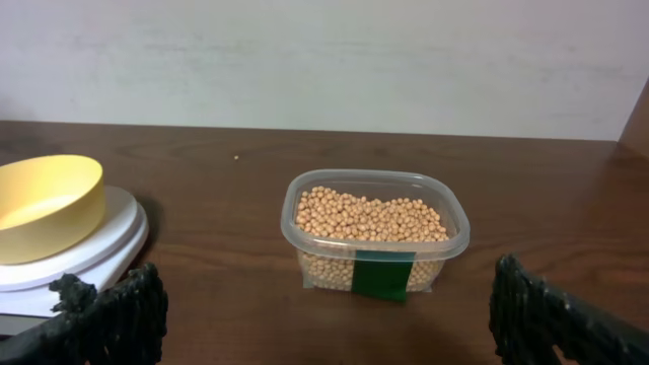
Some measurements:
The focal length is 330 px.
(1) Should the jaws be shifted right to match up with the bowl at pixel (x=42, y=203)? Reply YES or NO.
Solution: NO
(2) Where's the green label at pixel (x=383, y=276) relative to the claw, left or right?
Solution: right
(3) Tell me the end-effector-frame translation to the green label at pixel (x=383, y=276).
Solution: 2.0 inches right; 4.5 inches down; 5.7 inches forward
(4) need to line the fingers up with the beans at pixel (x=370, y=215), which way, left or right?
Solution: right
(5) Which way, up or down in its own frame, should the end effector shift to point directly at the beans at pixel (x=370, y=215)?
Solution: down
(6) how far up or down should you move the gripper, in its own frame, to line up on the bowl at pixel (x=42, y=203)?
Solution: 3.3 inches down
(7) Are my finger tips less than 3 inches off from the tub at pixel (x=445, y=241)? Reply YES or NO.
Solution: NO
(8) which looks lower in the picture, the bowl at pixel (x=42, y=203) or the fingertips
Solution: the fingertips
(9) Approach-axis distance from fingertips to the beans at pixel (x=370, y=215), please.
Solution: 7.8 inches
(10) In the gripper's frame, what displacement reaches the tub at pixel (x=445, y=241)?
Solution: 3.8 inches right; 3.1 inches down; 5.7 inches forward
